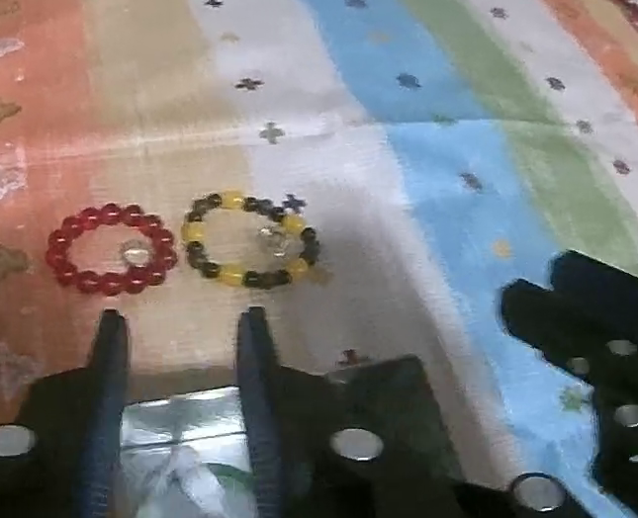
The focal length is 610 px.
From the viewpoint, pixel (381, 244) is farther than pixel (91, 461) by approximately 31.0 cm.
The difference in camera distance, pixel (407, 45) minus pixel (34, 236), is 20.4 cm.
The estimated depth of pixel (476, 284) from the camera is 38.9 cm.
